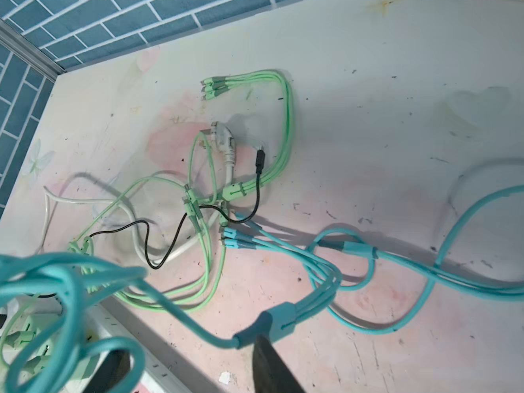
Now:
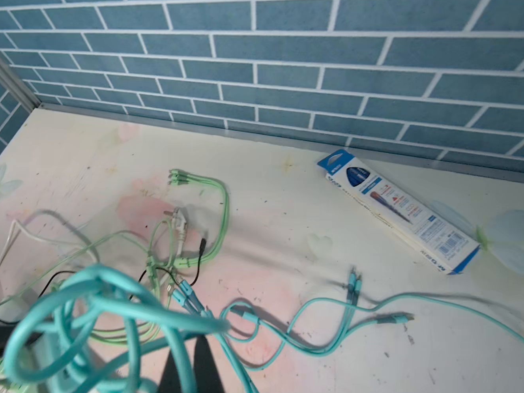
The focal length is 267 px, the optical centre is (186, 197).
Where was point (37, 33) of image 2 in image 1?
out of view
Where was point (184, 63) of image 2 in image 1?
out of view
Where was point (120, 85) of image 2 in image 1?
out of view
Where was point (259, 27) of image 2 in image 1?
out of view
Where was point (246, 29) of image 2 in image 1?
out of view
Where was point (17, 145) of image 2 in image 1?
[47, 117]
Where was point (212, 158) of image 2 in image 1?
[257, 45]
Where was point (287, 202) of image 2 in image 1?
[395, 59]
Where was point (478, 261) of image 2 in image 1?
out of view
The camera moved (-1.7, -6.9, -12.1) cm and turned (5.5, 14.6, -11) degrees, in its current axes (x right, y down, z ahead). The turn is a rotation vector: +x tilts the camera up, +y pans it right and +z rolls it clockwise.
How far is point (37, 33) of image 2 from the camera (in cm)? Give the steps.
Same point in image 1: out of view, so can't triangulate
Depth ≈ 52.7 cm
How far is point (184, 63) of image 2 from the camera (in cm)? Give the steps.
Same point in image 1: out of view, so can't triangulate
Depth ≈ 44.5 cm
